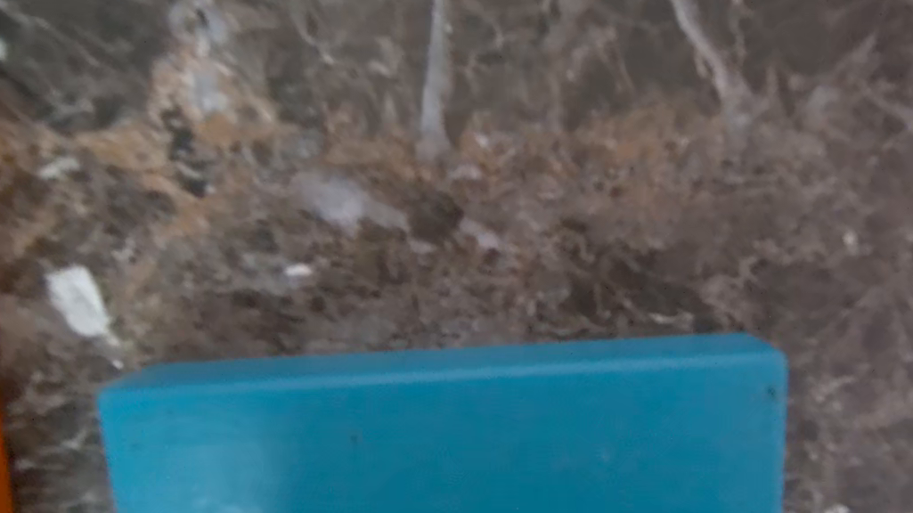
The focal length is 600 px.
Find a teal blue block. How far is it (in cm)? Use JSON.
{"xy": [313, 476], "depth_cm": 7.9}
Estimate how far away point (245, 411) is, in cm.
7.7
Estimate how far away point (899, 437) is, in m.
0.10
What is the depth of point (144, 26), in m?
0.08
